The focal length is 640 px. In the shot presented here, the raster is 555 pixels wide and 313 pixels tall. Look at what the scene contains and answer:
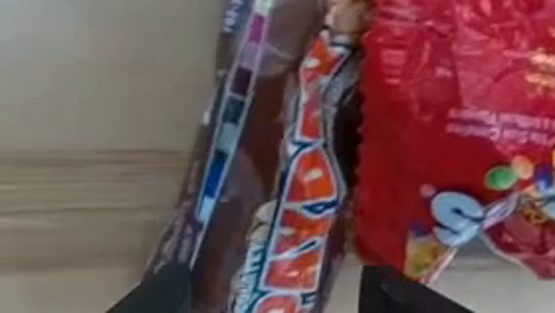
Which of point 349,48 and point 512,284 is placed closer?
point 349,48

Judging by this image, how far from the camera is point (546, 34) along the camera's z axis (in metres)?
0.111

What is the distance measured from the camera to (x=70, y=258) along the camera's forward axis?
128mm

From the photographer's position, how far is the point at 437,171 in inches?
4.28

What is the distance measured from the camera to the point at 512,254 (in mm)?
132

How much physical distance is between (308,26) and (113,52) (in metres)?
0.039

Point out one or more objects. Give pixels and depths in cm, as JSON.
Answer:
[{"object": "brown bar", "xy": [276, 177], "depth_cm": 10.7}, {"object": "red packet", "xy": [514, 96], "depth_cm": 10.8}]

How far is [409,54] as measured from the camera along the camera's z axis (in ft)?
0.349

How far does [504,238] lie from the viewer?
4.97 inches

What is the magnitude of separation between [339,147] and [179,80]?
3.4 centimetres

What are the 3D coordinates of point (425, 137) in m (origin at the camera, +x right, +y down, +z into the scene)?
(0.024, -0.003, 0.108)

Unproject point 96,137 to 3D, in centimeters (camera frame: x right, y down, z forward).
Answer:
(-3.5, -0.4, 12.2)

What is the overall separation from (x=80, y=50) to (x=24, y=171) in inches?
1.02

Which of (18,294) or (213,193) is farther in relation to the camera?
(18,294)

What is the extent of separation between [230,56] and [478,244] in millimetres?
74

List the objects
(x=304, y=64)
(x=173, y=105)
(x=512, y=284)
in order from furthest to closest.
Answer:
(x=512, y=284) > (x=173, y=105) > (x=304, y=64)

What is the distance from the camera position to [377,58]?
0.106m

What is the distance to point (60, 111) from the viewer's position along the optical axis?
12.0 cm
